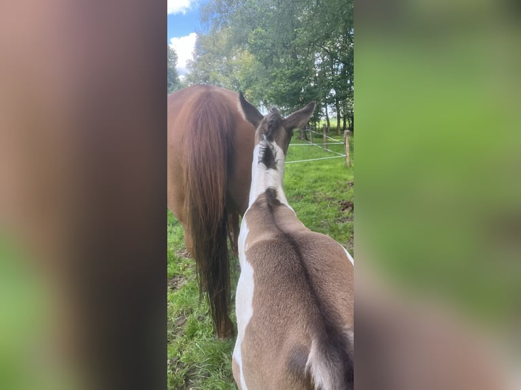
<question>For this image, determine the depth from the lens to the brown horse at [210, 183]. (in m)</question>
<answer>2.14 m</answer>
